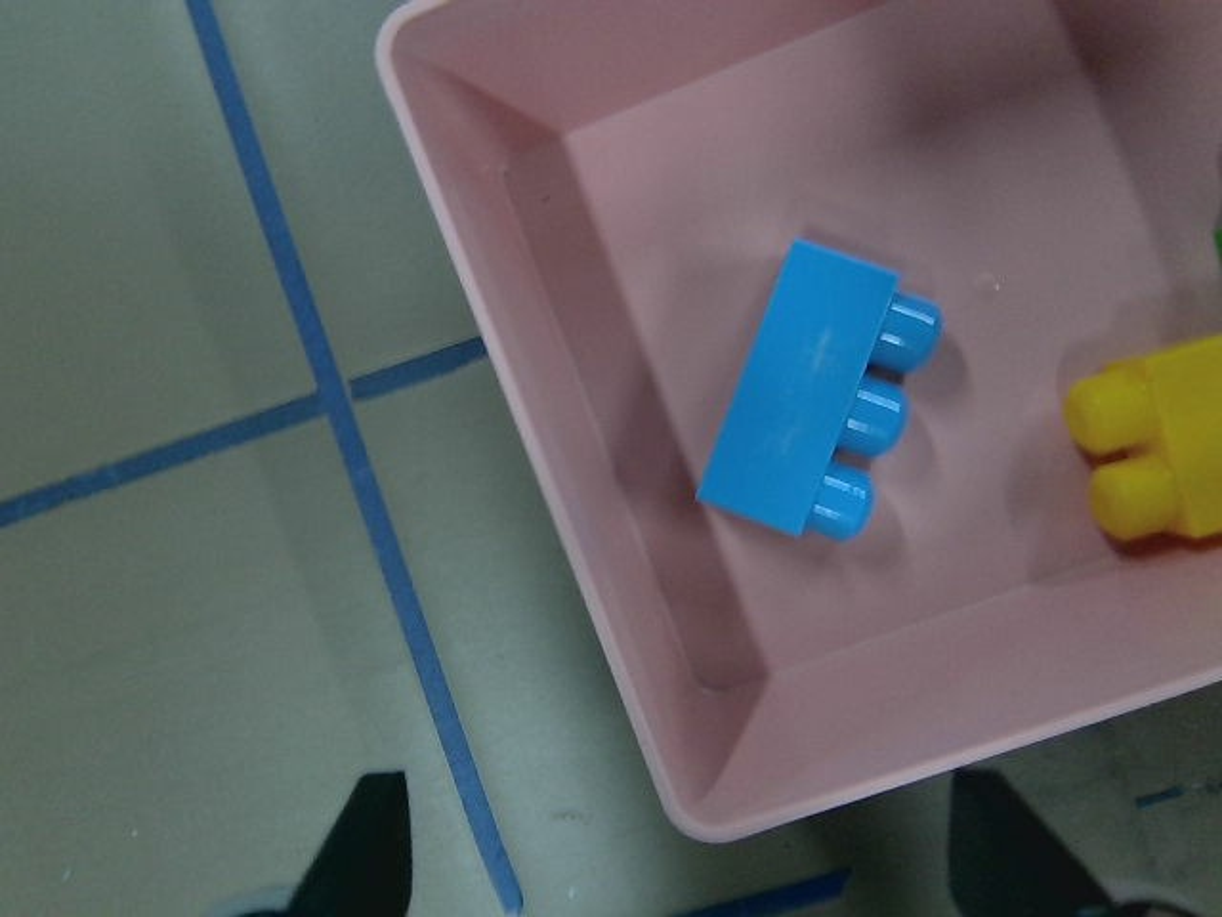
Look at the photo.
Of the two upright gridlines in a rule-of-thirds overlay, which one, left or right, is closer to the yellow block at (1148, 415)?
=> Right
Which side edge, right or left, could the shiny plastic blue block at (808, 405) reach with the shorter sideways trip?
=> Right
